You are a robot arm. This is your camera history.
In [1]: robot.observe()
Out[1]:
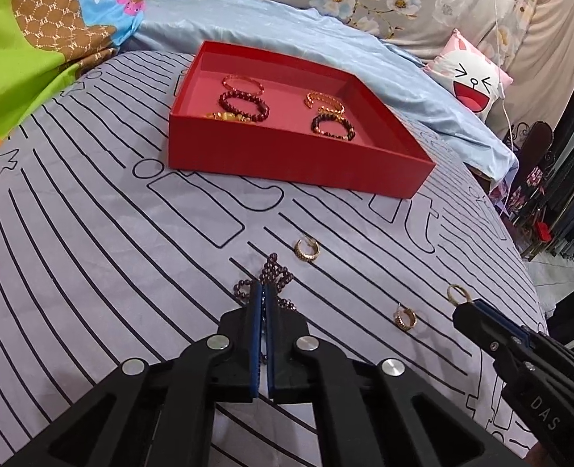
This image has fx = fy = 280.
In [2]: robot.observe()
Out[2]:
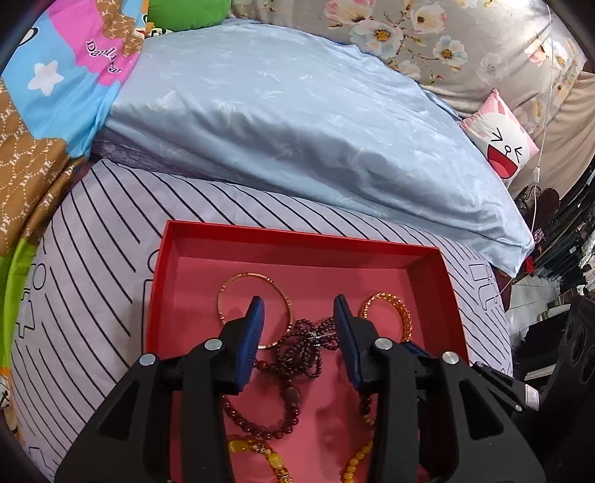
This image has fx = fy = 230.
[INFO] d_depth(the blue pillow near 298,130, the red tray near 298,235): 99 mm
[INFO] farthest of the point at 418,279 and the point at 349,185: the point at 349,185
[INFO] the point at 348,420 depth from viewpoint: 138 mm
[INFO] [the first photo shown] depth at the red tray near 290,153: 202 mm
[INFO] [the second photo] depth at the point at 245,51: 373 mm
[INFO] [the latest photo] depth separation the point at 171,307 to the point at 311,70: 253 mm
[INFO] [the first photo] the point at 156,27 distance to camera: 382 mm
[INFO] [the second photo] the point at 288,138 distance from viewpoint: 262 mm
